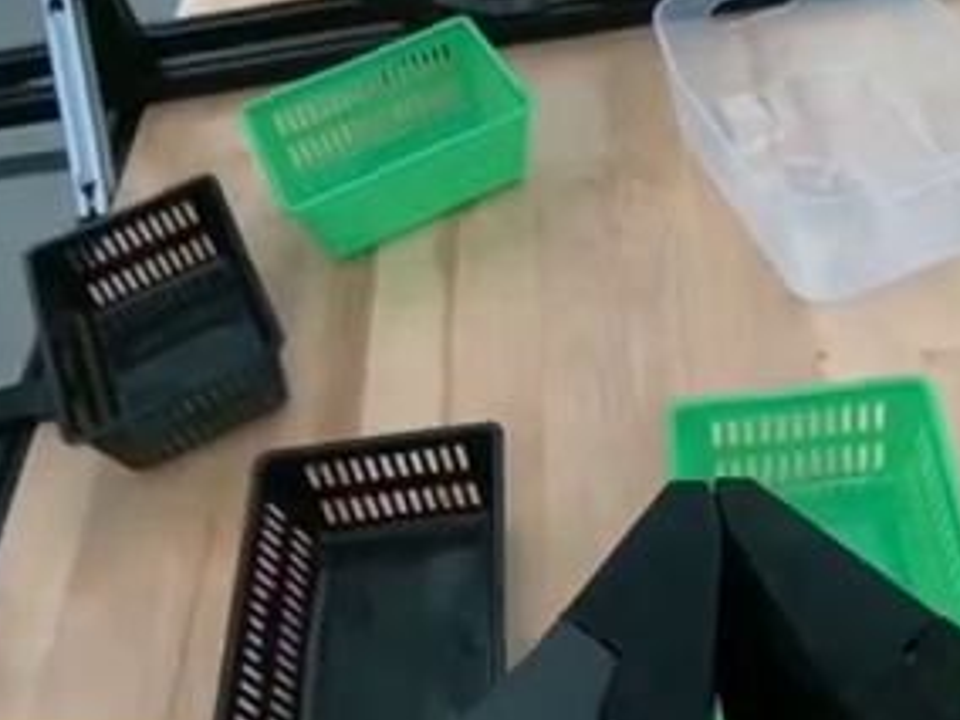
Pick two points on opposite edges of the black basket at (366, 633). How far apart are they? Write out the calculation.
Actual span ≈ 10.8 cm
Edges: (241, 586), (501, 586)
Span in the image = 501 - 241 = 260 px
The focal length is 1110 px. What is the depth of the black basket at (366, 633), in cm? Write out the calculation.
Depth = focal length · actual span / span in the image = 1110 · 10.8 / 260 = 46.1 cm
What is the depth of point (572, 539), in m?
0.492
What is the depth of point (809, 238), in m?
0.527
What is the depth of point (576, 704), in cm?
6.3
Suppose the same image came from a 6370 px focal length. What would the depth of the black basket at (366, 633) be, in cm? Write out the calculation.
Depth = focal length · actual span / span in the image = 6370 · 10.8 / 260 = 264.6 cm
